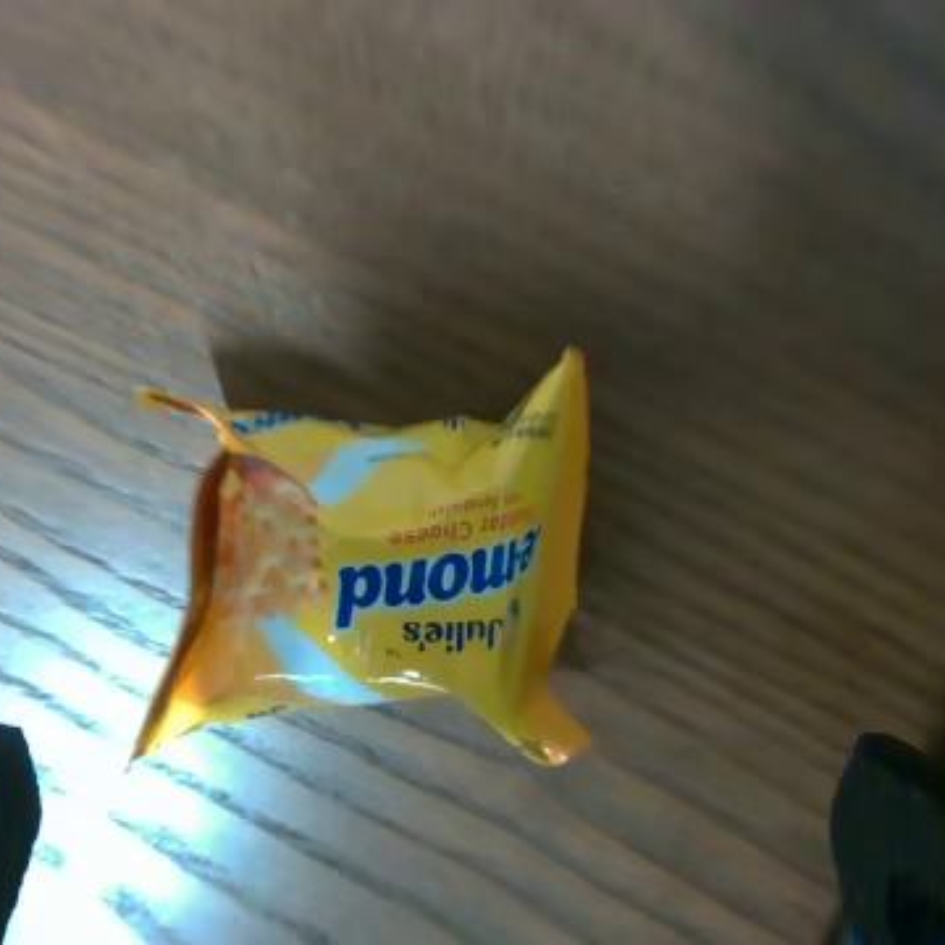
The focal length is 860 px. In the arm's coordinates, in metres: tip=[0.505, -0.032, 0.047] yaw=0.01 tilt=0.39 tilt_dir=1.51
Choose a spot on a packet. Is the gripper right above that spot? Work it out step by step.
Packet: at (384, 536)
Where the gripper would land: (417, 713)
Gap right in the image: about -0.005 m
Gap up in the image: about 0.024 m
Image right, in the arm's axes = (cos(yaw), sin(yaw)) = (cos(0.01), sin(0.01)) = (1.000, 0.010)
Image up, in the arm's axes = (-sin(yaw), cos(yaw)) = (-0.010, 1.000)
Move = gap right * image right + gap up * image up = -0.005 * (1.000, 0.010) + 0.024 * (-0.010, 1.000) = (-0.005, 0.024) m
Target = tip + move = (0.505, -0.032) + (-0.005, 0.024) = (0.500, -0.008) m
Distance to move = sqrt((-0.005)^2 + 0.024^2) = 0.025 m
Lined up (within 0.02 m)? 0.025 >= 0.02, so no
